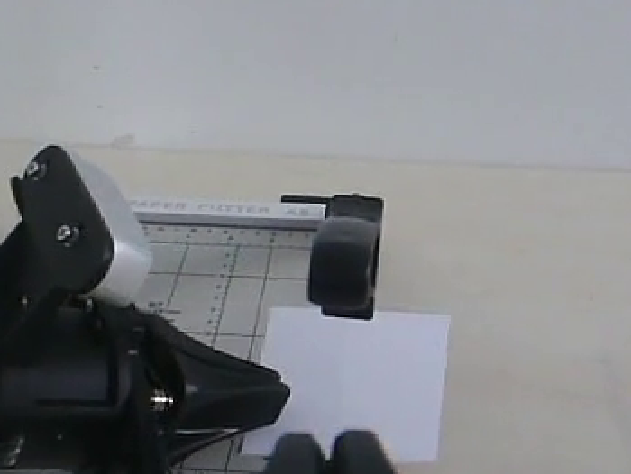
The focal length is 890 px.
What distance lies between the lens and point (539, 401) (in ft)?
1.57

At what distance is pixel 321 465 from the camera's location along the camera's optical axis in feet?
0.34

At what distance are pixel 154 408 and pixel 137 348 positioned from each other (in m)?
0.02

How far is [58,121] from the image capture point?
27.95 inches

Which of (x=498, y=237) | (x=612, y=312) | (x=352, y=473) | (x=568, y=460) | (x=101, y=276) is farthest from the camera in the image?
(x=498, y=237)

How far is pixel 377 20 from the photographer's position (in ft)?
2.08

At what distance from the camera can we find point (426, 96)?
2.177 feet

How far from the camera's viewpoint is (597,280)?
56.7 centimetres

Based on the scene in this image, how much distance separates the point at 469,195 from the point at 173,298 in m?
0.26

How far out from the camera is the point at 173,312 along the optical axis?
48.4 centimetres

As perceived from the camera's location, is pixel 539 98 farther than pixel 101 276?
Yes

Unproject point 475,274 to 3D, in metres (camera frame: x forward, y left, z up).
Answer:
(0.574, -0.104, -0.025)

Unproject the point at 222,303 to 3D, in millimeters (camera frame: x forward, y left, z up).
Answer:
(491, 51, -37)

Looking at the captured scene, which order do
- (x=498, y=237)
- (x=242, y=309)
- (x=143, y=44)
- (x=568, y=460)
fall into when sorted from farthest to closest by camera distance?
(x=143, y=44), (x=498, y=237), (x=242, y=309), (x=568, y=460)

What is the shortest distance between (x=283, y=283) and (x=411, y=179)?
205 mm

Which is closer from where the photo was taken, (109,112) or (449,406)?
(449,406)

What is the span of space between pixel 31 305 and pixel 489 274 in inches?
13.51

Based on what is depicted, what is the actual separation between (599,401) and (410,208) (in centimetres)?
21.5

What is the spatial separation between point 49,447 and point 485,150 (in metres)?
0.46

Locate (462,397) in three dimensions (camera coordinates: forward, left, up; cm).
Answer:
(48.2, -8.0, -8.8)

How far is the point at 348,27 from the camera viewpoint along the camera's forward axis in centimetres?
63.8

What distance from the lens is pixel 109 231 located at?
0.29 metres

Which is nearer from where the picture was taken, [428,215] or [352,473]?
[352,473]
